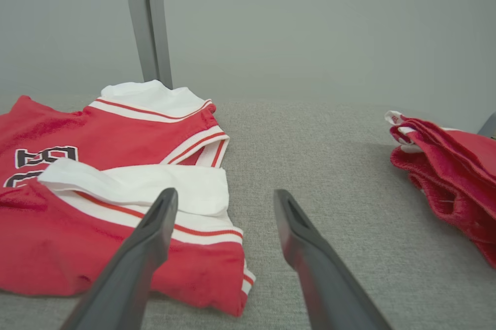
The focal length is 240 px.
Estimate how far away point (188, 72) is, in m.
0.633
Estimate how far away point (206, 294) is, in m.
0.130
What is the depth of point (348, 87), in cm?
63.6
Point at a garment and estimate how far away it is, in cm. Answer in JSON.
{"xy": [25, 239], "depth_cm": 14.8}
